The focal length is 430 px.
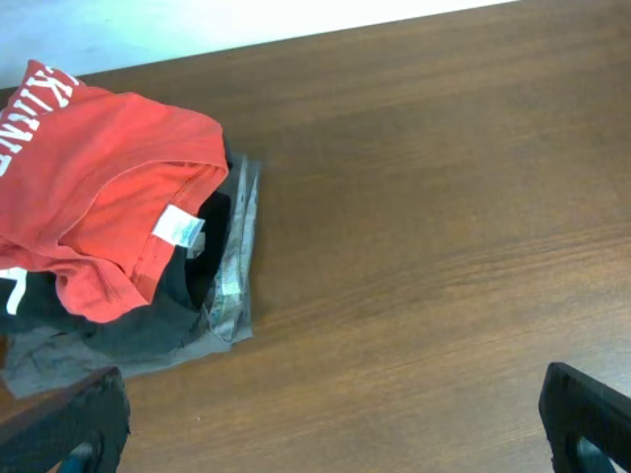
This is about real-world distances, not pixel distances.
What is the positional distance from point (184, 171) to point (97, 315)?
15.3 cm

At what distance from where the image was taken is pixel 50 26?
53.8 cm

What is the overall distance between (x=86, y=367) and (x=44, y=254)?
0.436 ft

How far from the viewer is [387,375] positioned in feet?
1.534

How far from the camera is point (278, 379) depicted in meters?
0.467

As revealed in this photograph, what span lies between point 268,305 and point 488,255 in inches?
10.73

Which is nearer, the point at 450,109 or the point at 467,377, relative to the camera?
the point at 467,377

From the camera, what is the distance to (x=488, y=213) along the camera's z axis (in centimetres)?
53.4

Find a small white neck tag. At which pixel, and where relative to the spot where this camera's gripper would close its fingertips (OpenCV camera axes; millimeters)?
(176, 229), offset (-131, -40, 305)

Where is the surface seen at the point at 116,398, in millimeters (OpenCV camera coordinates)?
(-43, 35, 94)

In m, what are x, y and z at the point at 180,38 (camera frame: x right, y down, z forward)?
(-0.184, -0.272, 0.594)

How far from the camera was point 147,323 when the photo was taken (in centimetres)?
40.1

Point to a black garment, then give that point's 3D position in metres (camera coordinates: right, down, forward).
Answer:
[193, 268], at (-0.129, 0.034, 0.464)

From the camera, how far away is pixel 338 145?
569mm

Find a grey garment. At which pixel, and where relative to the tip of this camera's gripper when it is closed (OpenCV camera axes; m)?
(115, 344), offset (-0.185, 0.065, 0.300)

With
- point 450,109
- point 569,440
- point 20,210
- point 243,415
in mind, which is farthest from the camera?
point 450,109

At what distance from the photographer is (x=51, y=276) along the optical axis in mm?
403

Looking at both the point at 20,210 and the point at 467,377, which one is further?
the point at 467,377

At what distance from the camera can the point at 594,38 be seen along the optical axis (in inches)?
25.03

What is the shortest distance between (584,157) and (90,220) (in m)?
0.602
